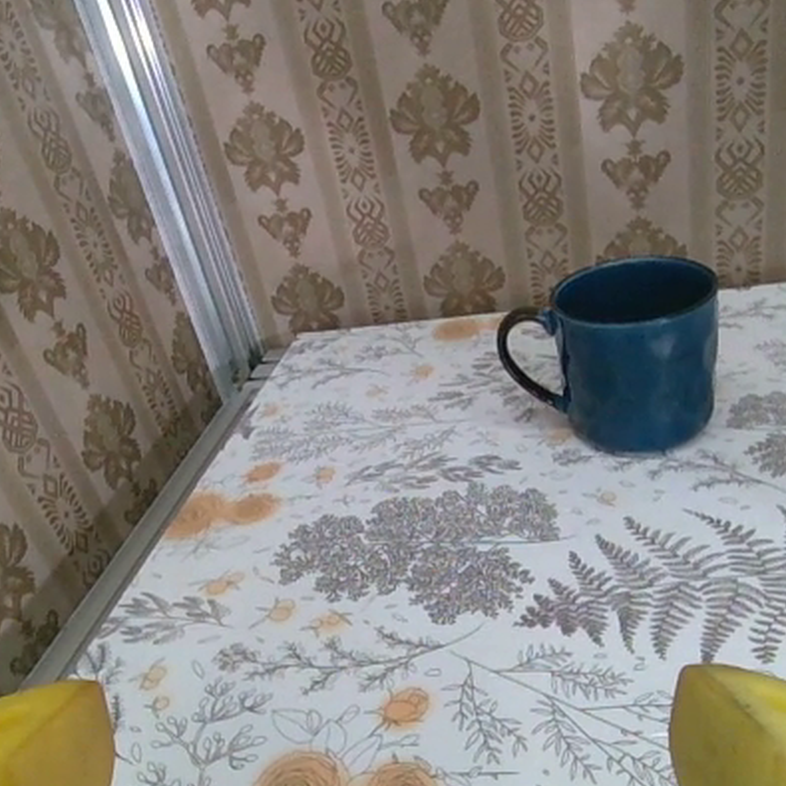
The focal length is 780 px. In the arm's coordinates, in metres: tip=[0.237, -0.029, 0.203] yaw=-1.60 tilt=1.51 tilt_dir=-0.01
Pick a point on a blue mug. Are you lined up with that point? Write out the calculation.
Blue mug: pixel (627, 347)
Spot straight below the gripper: below the picture
Offset right in the picture ≈ 0.106 m
Offset up in the picture ≈ 0.300 m
Picture right, in the arm's axes = (cos(yaw), sin(yaw)) = (cos(-1.60), sin(-1.60)) = (-0.029, -1.000)
Picture up, in the arm's axes = (-sin(yaw), cos(yaw)) = (1.000, -0.029)
Move = offset right * picture right + offset up * picture up = 0.106 * (-0.029, -1.000) + 0.300 * (1.000, -0.029) = (0.297, -0.115) m
Goal = tip + move = (0.237, -0.029) + (0.297, -0.115) = (0.534, -0.144) m
Distance to move = sqrt(0.297^2 + (-0.115)^2) = 0.318 m
Lined up (within 0.02 m)? 0.318 >= 0.02, so no
